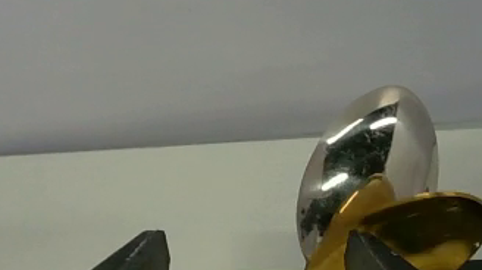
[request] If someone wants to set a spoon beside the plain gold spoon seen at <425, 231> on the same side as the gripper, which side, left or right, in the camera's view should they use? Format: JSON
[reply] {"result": "left"}
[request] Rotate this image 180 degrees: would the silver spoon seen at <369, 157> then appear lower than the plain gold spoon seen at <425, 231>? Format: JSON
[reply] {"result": "yes"}
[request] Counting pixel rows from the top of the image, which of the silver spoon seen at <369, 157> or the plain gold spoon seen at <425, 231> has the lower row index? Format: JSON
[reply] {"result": "the silver spoon"}
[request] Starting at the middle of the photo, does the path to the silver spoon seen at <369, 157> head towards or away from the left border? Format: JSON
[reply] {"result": "away from"}
